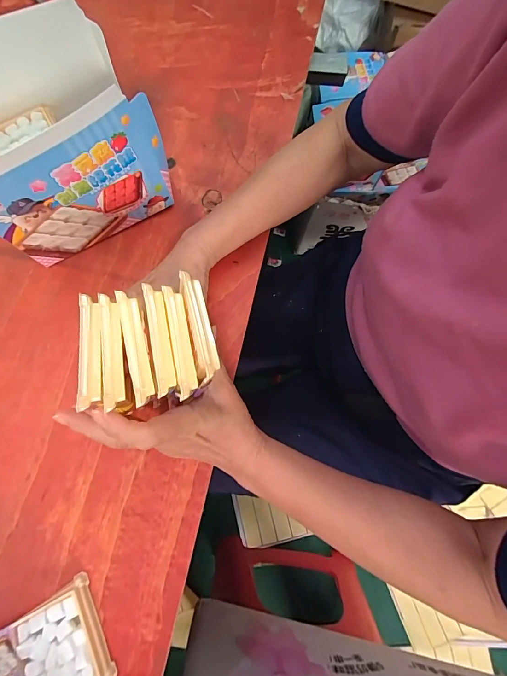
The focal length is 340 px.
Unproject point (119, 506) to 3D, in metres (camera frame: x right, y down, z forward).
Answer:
(-0.128, 0.152, 0.331)

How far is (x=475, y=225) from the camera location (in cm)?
21.9

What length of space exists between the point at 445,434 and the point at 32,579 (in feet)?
1.20

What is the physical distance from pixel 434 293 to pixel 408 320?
3.4cm

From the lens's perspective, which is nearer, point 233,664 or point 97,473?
point 97,473

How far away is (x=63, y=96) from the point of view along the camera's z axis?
336 millimetres

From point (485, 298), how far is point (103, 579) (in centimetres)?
37.6

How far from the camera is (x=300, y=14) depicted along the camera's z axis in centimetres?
45.0

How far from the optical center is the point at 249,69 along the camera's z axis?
431 mm

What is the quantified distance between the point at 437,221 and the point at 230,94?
34.3 cm

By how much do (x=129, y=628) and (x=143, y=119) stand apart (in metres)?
0.45

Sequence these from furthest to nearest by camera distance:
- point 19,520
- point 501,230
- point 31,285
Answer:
1. point 31,285
2. point 19,520
3. point 501,230

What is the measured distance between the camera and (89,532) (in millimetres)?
325

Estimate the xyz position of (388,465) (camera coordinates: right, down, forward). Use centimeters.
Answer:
(14.8, 13.6, 41.7)

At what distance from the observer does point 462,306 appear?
0.23 m

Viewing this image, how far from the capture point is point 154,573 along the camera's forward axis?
32.2 cm

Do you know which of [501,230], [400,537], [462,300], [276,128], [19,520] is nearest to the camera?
[501,230]

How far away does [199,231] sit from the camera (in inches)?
13.08

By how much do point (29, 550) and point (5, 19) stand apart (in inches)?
18.85

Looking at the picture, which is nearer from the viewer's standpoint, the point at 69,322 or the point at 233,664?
the point at 69,322

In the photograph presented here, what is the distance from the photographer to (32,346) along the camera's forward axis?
354mm

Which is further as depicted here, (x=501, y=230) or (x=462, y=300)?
(x=462, y=300)

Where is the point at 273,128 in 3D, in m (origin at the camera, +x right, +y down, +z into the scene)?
(0.023, -0.277, 0.417)
